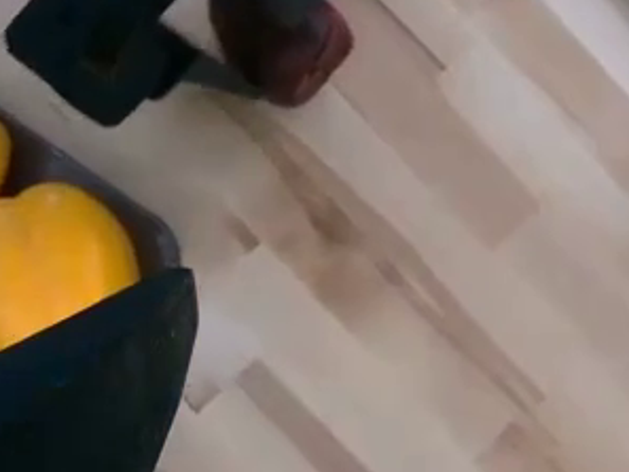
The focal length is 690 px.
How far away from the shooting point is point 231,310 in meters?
0.390

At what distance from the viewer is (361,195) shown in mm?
393

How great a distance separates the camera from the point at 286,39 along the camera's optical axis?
334 millimetres

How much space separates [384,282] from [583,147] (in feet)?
0.476

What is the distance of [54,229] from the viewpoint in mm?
318

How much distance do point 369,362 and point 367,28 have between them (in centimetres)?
19.2

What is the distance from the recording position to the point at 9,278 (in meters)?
0.310

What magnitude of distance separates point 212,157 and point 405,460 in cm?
20.1

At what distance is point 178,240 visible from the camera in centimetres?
38.9

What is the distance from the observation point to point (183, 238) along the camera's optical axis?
390 millimetres

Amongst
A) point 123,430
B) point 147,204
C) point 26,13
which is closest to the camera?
point 123,430

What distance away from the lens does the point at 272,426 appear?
0.390m

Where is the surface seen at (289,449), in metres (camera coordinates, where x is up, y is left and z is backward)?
(-0.117, 0.012, -0.391)

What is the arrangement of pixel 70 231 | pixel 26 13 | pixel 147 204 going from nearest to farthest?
pixel 26 13 → pixel 70 231 → pixel 147 204

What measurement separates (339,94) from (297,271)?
0.104 meters

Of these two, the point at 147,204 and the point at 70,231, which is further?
the point at 147,204

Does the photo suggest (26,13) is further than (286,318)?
No

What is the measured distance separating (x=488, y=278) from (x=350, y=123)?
120mm

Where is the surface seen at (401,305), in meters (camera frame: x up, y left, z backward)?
(-0.040, -0.050, -0.394)

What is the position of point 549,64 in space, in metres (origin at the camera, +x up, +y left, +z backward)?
(0.103, -0.142, -0.396)

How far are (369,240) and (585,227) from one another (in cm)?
13.0

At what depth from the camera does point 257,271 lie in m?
0.391

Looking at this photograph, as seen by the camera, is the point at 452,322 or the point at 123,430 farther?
the point at 452,322
